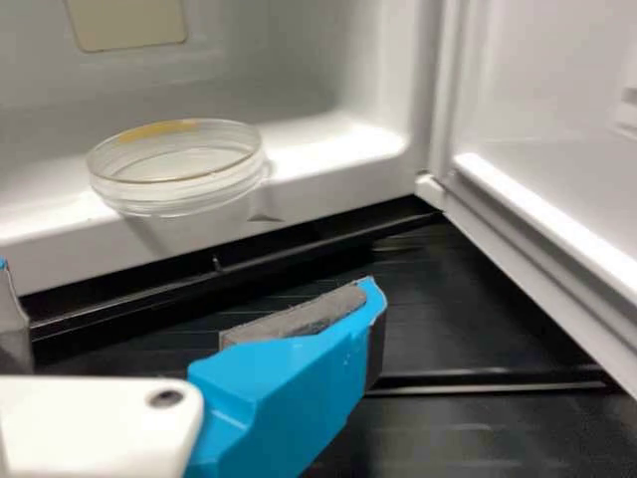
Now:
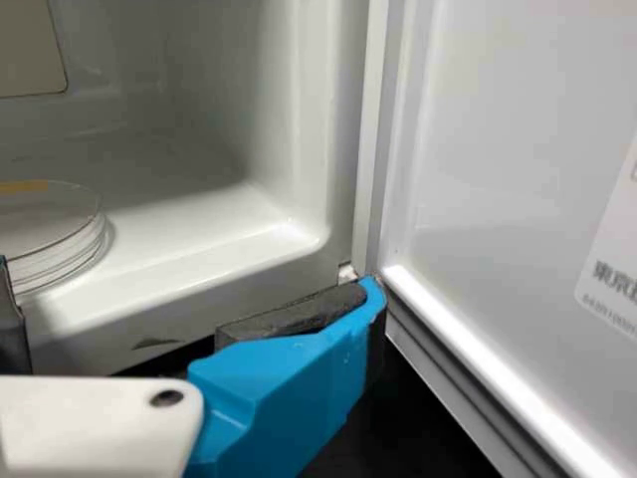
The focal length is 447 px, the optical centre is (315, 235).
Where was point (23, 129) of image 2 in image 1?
[151, 75]
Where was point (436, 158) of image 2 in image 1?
[506, 48]
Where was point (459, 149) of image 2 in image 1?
[525, 33]
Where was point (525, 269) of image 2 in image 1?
[576, 124]
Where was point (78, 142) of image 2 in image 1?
[194, 87]
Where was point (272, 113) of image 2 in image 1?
[362, 39]
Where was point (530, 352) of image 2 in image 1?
[579, 199]
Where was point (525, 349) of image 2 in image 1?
[575, 198]
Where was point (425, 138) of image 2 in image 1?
[497, 31]
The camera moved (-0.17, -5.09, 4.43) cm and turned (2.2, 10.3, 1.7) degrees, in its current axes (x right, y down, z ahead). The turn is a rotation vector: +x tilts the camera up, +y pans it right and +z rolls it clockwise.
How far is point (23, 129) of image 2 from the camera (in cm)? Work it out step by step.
Match in image 1: (151, 75)
Lens distortion: small
With the camera's turn undone = (151, 75) rotated by (-2.2, -10.3, -1.7) degrees = (50, 87)
Disparity in y = 87 - 129 = -42 px
Pixels from centre = 87 - 235 = -148 px
Depth = (focal length * move down - pixels from centre * move ahead) / disparity = (447 * (-5.09) - (-148) * 4.43) / (-42) = (-2275.23 - (-655.64)) / (-42) = -1619.59 / (-42) = 38.6 cm
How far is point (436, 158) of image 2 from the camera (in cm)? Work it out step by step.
Match in image 1: (506, 48)
Lens distortion: small
With the camera's turn undone = (506, 48) rotated by (-2.2, -10.3, -1.7) degrees = (410, 74)
Disparity in y = 74 - 158 = -84 px
Pixels from centre = 74 - 235 = -161 px
Depth = (focal length * move down - pixels from centre * move ahead) / disparity = (447 * (-5.09) - (-161) * 4.43) / (-84) = (-2275.23 - (-713.23)) / (-84) = -1562 / (-84) = 18.6 cm
